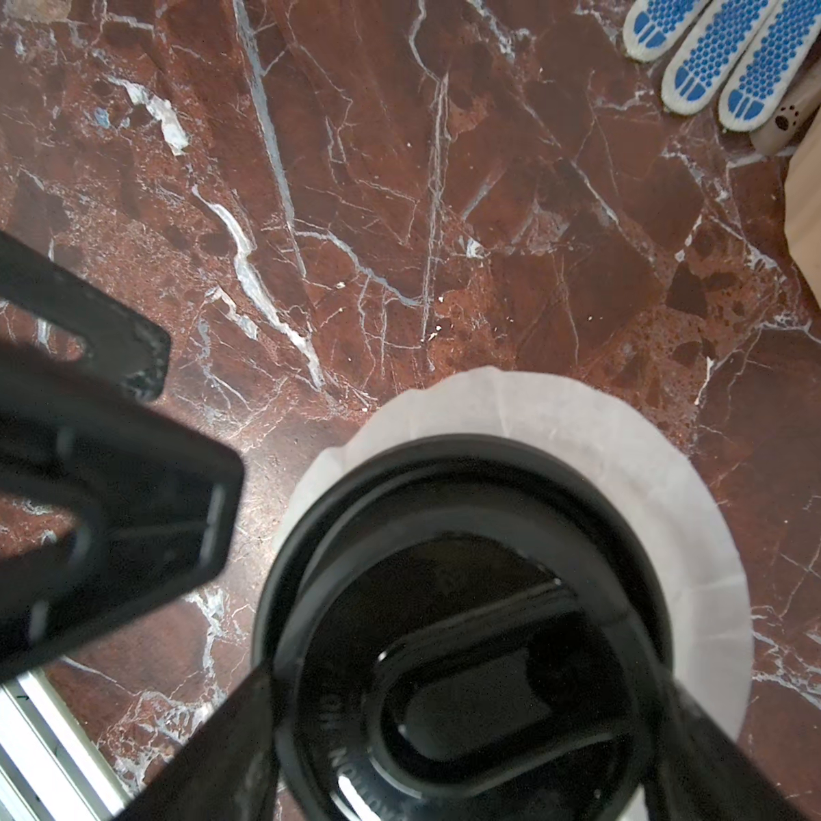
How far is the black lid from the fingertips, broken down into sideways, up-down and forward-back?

0.1 centimetres right, then 1.8 centimetres up, then 0.3 centimetres back

